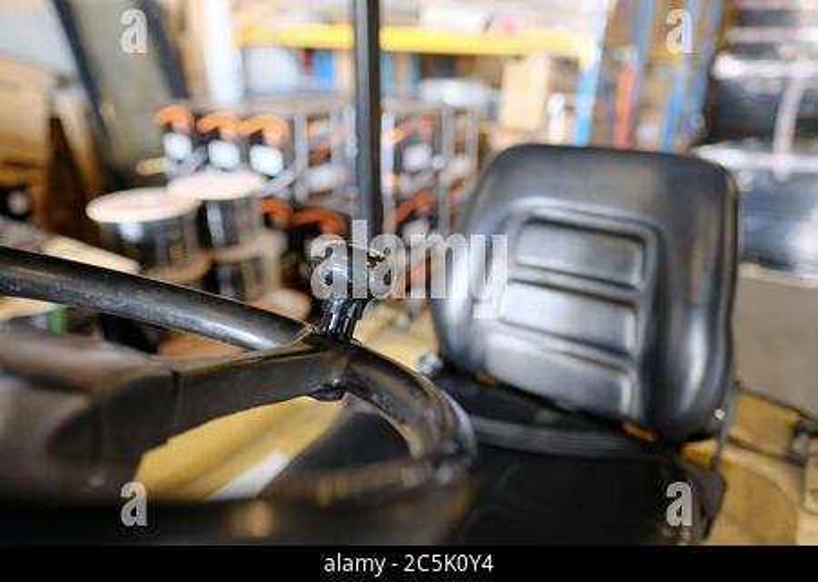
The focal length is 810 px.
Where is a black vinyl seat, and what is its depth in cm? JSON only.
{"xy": [593, 342], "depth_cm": 121.1}
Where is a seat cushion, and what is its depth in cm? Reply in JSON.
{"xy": [573, 482], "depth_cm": 109.8}
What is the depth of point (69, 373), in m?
0.576
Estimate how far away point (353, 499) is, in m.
0.566
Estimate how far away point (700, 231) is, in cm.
109.6
